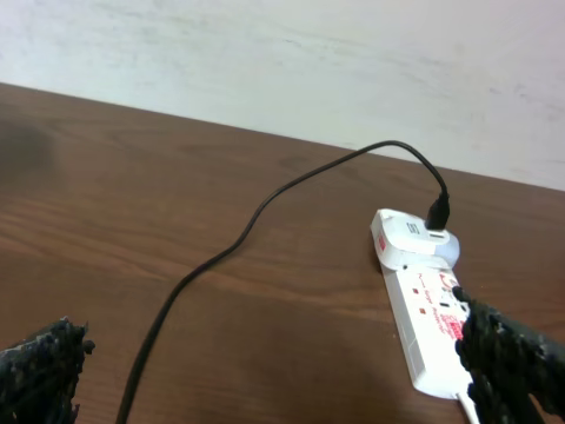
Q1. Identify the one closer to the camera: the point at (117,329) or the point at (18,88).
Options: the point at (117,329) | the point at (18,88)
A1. the point at (117,329)

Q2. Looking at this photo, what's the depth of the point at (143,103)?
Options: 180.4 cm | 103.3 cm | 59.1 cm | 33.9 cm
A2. 59.1 cm

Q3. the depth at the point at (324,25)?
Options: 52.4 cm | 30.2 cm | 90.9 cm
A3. 52.4 cm

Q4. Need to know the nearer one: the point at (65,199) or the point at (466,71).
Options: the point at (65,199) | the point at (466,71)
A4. the point at (65,199)

